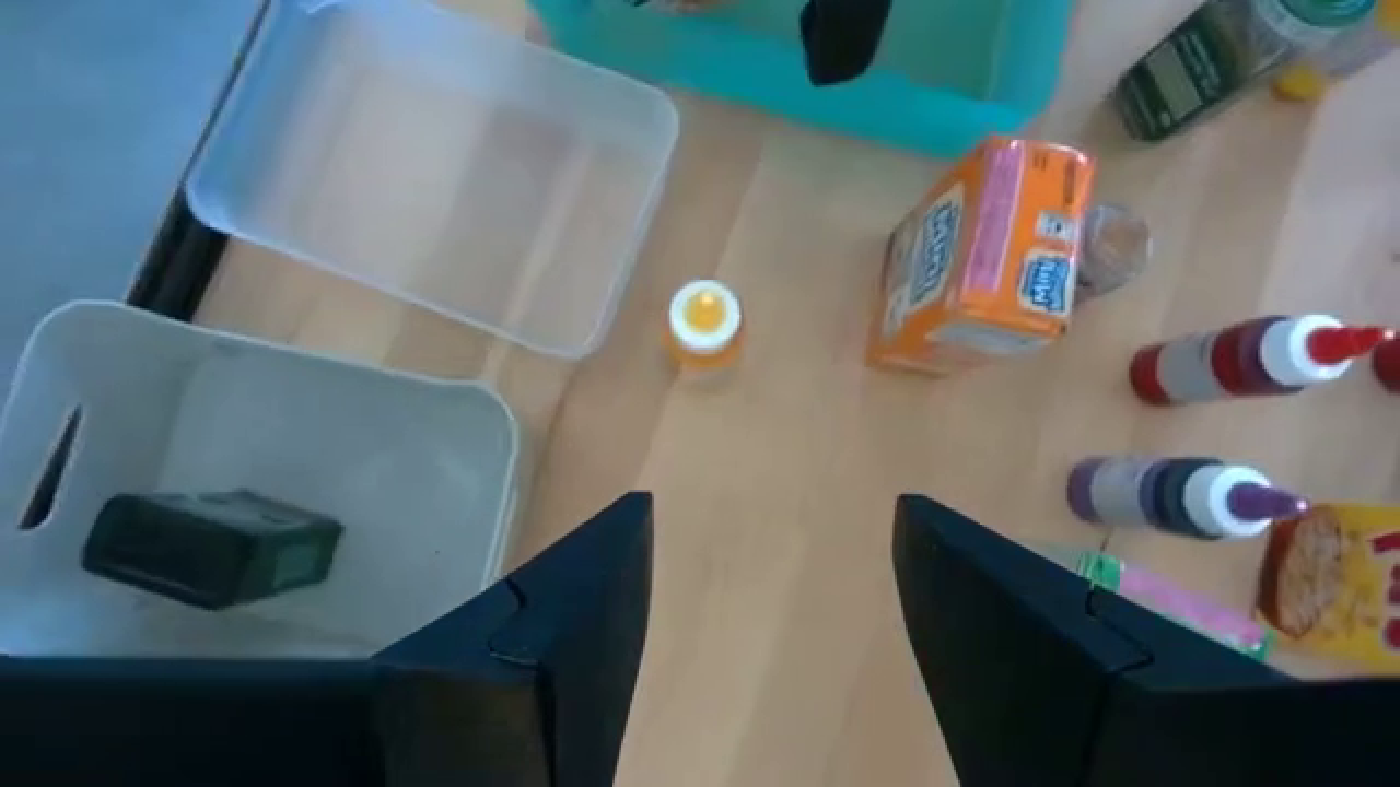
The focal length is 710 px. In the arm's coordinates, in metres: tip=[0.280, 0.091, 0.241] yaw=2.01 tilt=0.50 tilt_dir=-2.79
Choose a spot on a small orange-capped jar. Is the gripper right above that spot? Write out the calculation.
Small orange-capped jar: at (701, 320)
Where the gripper would land: (704, 510)
Error right in the image ≈ -0.005 m
Error up in the image ≈ 0.071 m
Image right, in the arm's axes = (cos(yaw), sin(yaw)) = (cos(2.01), sin(2.01)) = (-0.425, 0.905)
Image up, in the arm's axes = (-sin(yaw), cos(yaw)) = (-0.905, -0.425)
Move = error right × image right + error up × image up = -0.005 × (-0.425, 0.905) + 0.071 × (-0.905, -0.425) = (-0.062, -0.035) m
Target = tip + move = (0.280, 0.091) + (-0.062, -0.035) = (0.218, 0.056) m
Length of the move = √((-0.062)² + (-0.035)²) = 0.071 m
Lined up (within 0.02 m)? 0.071 ≥ 0.02, so no
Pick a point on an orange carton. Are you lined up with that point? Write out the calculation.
Orange carton: at (985, 259)
Where the gripper would land: (704, 510)
Error right in the image ≈ 0.093 m
Error up in the image ≈ 0.088 m
Image right, in the arm's axes = (cos(yaw), sin(yaw)) = (cos(2.01), sin(2.01)) = (-0.425, 0.905)
Image up, in the arm's axes = (-sin(yaw), cos(yaw)) = (-0.905, -0.425)
Move = error right × image right + error up × image up = 0.093 × (-0.425, 0.905) + 0.088 × (-0.905, -0.425) = (-0.119, 0.047) m
Target = tip + move = (0.280, 0.091) + (-0.119, 0.047) = (0.161, 0.138) m
Length of the move = √((-0.119)² + 0.047²) = 0.128 m
Lined up (within 0.02 m)? 0.128 ≥ 0.02, so no
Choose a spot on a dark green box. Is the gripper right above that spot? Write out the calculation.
Dark green box: at (208, 543)
Where the gripper would land: (704, 510)
Error right in the image ≈ -0.193 m
Error up in the image ≈ -0.013 m
Image right, in the arm's axes = (cos(yaw), sin(yaw)) = (cos(2.01), sin(2.01)) = (-0.425, 0.905)
Image up, in the arm's axes = (-sin(yaw), cos(yaw)) = (-0.905, -0.425)
Move = error right × image right + error up × image up = -0.193 × (-0.425, 0.905) + (-0.013) × (-0.905, -0.425) = (0.094, -0.169) m
Target = tip + move = (0.280, 0.091) + (0.094, -0.169) = (0.374, -0.078) m
Length of the move = √(0.094² + (-0.169)²) = 0.193 m
Lined up (within 0.02 m)? 0.193 ≥ 0.02, so no
